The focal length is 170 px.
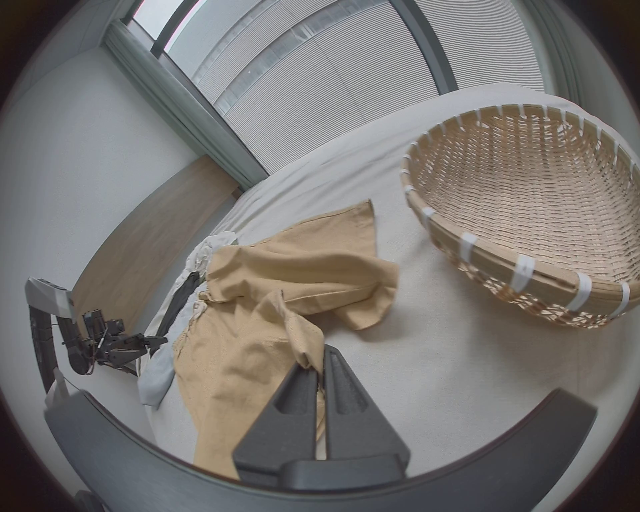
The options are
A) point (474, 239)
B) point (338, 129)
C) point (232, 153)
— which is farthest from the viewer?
point (232, 153)

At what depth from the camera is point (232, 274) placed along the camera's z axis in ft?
0.976

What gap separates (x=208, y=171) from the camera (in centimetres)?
110.9

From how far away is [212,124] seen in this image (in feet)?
2.967

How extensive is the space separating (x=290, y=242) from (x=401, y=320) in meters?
0.227

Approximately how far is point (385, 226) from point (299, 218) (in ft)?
0.713

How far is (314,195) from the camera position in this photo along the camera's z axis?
42.2cm

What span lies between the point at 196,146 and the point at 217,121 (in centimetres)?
27.8

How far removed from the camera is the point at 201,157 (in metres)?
1.076

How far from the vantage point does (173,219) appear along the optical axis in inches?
34.05

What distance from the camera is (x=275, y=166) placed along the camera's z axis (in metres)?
1.230

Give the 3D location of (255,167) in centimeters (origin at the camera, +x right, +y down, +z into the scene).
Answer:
(-49.0, -67.5, 119.2)

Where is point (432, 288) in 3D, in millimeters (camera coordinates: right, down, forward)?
(99, 28, 133)

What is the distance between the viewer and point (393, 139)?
40.5cm

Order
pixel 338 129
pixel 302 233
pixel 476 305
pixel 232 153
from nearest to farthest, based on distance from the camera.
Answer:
pixel 476 305
pixel 302 233
pixel 338 129
pixel 232 153

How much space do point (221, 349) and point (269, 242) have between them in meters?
0.221

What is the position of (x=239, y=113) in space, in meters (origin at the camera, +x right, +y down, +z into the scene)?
(-0.576, -1.027, 0.961)

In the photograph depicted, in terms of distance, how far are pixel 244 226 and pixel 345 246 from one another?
1.675 feet

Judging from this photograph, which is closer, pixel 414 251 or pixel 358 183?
pixel 414 251

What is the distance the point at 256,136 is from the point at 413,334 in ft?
4.757

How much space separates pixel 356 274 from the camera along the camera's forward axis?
0.136 meters

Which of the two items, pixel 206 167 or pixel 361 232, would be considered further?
pixel 206 167

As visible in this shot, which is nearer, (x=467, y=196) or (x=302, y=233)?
(x=467, y=196)
